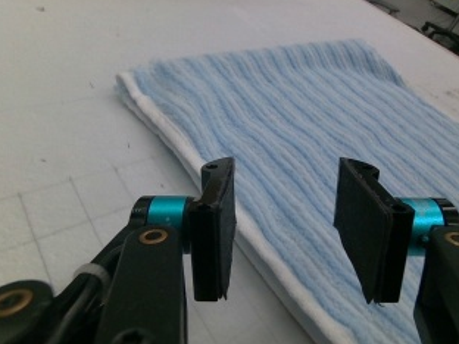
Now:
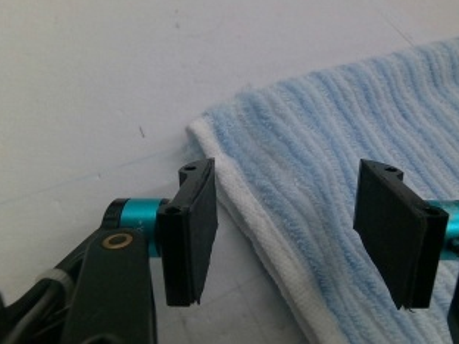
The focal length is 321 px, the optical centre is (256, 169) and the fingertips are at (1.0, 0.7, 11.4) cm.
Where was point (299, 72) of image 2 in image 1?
[194, 53]
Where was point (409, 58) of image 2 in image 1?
[272, 50]
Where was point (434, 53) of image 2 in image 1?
[290, 49]
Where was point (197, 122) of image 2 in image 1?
[124, 74]
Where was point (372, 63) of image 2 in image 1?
[245, 51]
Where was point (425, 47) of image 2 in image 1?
[284, 46]
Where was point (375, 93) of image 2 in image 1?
[247, 67]
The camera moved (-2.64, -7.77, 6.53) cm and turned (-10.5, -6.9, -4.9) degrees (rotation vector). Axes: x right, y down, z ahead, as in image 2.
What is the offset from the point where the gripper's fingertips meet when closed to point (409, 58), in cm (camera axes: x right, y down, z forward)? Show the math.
Same point in image 1: (272, 50)
Lens distortion: small
With the camera's turn undone = (272, 50) rotated by (10.5, 6.9, 4.9) degrees = (329, -21)
Parallax in x = 329 - 409 = -80 px
Pixels from centre = 329 - 256 = 73 px
Depth = (focal length * move right - pixels from centre * move ahead) / parallax = (321 * (-2.64) - 73 * 6.53) / (-80) = (-847.44 - 476.69) / (-80) = -1324.13 / (-80) = 16.6 cm
Right of the camera ~ 8.0 cm
Down from the camera ~ -5.8 cm
From the fingertips = (right, down, depth) - fingertips = (8.0, -5.8, 16.6) - (1.0, 0.7, 11.4) = (7.0, -6.5, 5.2) cm
Between the fingers? no
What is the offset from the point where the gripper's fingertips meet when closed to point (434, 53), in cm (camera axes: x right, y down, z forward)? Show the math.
Same point in image 1: (290, 49)
Lens distortion: small
With the camera's turn undone = (290, 49) rotated by (10.5, 6.9, 4.9) degrees = (349, -22)
Parallax in x = 349 - 434 = -85 px
Pixels from centre = 349 - 256 = 93 px
Depth = (focal length * move right - pixels from centre * move ahead) / parallax = (321 * (-2.64) - 93 * 6.53) / (-85) = (-847.44 - 607.29) / (-85) = -1454.73 / (-85) = 17.1 cm
Right of the camera = (x - centre x) * depth / focal length = (434 - 256) * 17.1 / 321 = 9.5 cm
Down from the camera = (y - centre y) * depth / focal length = (53 - 169) * 17.1 / 321 = -6.2 cm
From the fingertips = (right, down, depth) - fingertips = (9.5, -6.2, 17.1) - (1.0, 0.7, 11.4) = (8.5, -6.9, 5.7) cm
Between the fingers? no
